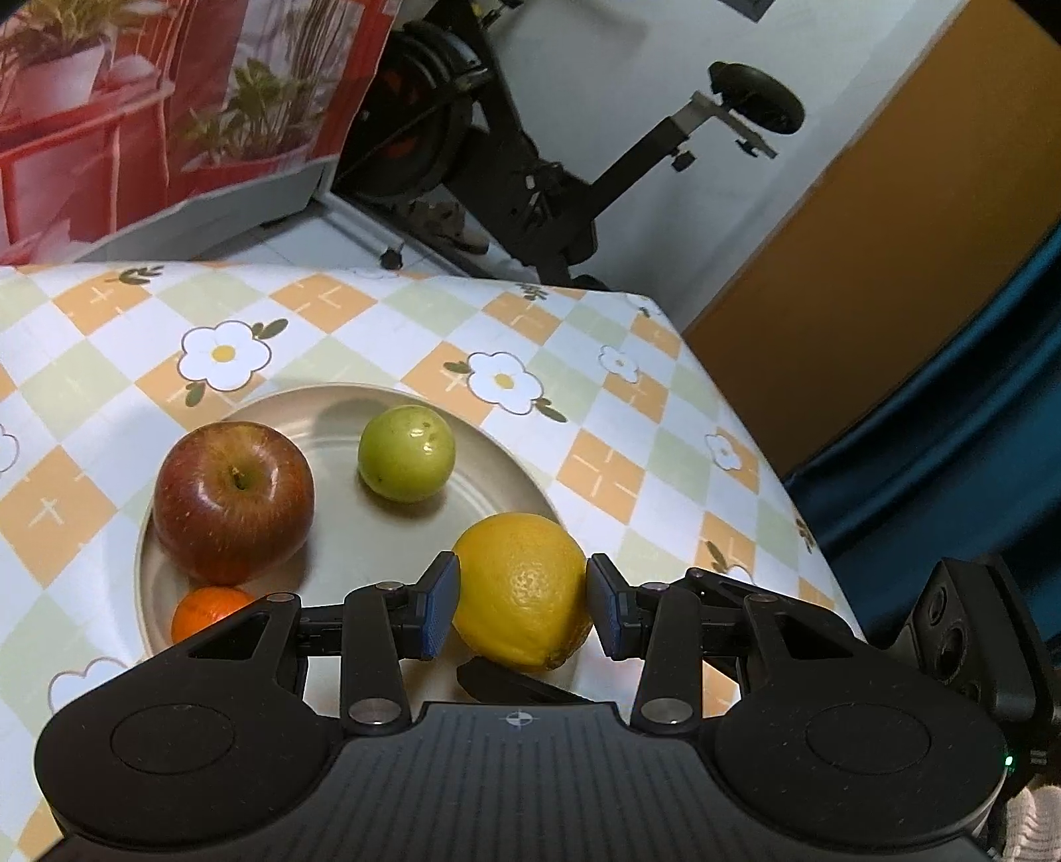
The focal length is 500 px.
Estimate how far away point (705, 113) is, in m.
0.748
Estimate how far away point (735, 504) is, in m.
0.364
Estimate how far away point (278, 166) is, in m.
0.831
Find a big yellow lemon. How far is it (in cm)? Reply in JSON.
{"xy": [522, 591], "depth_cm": 15.1}
